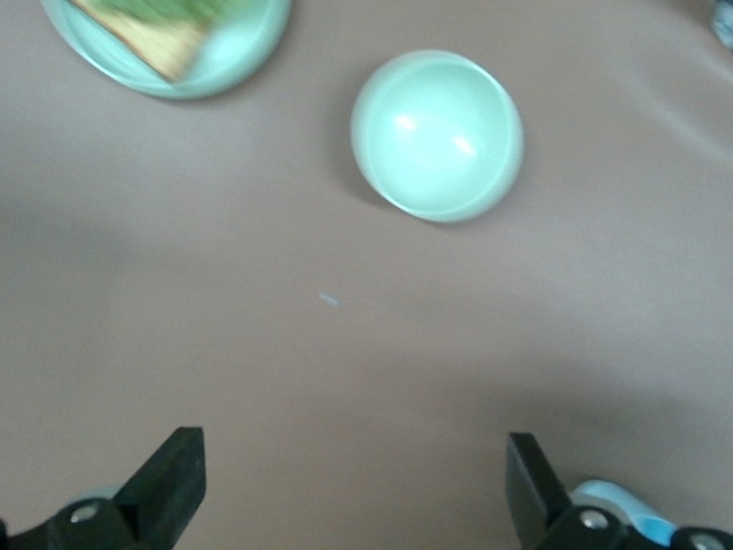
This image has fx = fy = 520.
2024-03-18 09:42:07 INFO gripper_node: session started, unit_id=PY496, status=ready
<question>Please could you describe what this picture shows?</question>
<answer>A view from a gripper's camera shows a plain greyish-brown surface with an empty pale green bowl, a matching plate at the top left holding a brown wedge and something green, and a light blue object by the right-hand black finger.</answer>
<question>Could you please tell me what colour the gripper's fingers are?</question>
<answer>Black</answer>
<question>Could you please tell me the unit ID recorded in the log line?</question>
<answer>PY496</answer>
<question>At what distance from the camera does the spot at pixel x=118, y=333 appear in inches? A rough figure will do. Answer in JSON.</question>
<answer>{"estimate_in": 19}</answer>
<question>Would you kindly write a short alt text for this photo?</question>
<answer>An empty mint-green bowl and a plate holding food sit on a greyish-brown surface, with two black gripper fingers below.</answer>
